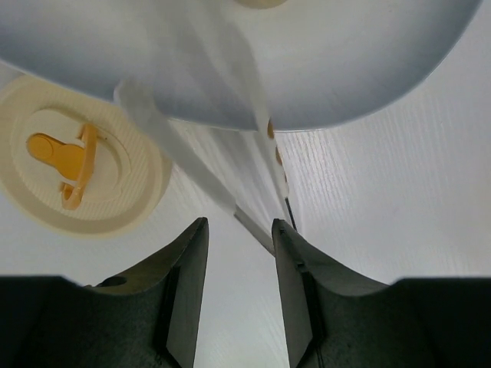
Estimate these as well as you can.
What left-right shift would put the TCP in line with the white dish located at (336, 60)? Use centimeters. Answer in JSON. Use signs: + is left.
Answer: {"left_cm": -5.5}
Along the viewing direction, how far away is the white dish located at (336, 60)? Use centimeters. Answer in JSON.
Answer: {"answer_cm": 17.8}
